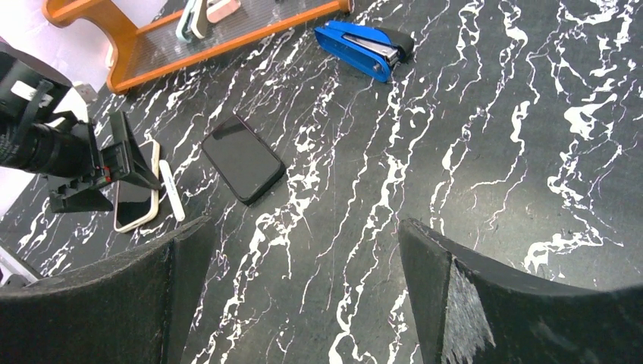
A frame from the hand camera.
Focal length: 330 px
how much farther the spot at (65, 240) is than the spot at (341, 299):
0.201 metres.
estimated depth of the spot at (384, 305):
0.313 metres.
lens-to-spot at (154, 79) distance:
0.655 metres.
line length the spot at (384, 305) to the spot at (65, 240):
0.526 metres.
